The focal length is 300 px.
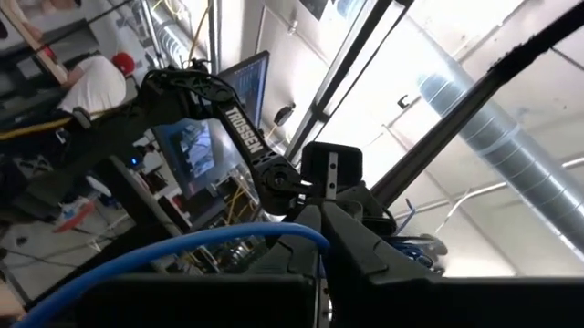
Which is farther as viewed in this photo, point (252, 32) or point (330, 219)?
point (252, 32)

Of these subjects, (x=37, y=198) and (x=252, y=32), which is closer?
(x=37, y=198)

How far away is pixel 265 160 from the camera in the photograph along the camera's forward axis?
0.414 metres

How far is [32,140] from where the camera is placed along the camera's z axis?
795 millimetres

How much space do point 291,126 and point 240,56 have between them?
1.116 metres

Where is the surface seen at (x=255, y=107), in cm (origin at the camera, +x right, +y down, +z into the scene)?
(-14.7, -22.5, 113.3)

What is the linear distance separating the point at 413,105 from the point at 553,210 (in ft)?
3.773

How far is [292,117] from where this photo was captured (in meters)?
3.698

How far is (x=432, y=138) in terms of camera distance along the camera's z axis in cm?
53.3

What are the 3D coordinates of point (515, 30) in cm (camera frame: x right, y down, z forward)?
(126.0, -77.7, 166.8)

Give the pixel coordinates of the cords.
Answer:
(182, 243)

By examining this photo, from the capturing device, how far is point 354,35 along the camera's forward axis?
5.498 ft

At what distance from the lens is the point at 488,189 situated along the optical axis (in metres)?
2.534

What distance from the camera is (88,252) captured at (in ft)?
9.176

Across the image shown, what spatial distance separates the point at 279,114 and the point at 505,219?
2567mm

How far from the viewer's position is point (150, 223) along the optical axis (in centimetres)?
76.5

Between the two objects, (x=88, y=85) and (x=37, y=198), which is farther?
(x=88, y=85)

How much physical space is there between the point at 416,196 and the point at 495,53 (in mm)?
1747
